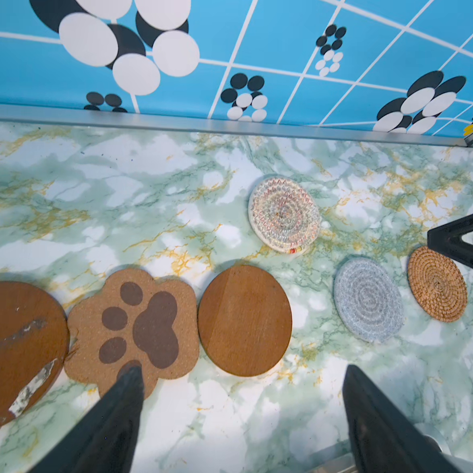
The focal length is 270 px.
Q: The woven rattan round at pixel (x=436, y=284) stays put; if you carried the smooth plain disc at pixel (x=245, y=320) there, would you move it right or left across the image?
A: right
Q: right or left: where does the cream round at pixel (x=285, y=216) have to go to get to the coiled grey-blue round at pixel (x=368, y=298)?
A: right
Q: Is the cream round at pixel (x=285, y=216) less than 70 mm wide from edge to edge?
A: no
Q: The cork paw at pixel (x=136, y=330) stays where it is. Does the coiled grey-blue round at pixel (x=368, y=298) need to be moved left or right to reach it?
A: left
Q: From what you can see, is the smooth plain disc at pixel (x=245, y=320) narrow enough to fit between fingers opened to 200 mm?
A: yes
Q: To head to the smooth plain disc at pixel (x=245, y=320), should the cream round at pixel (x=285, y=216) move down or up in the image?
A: down
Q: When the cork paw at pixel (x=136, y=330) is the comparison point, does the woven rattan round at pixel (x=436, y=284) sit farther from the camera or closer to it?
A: farther
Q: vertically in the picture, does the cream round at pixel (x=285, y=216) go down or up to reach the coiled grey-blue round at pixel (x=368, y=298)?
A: down
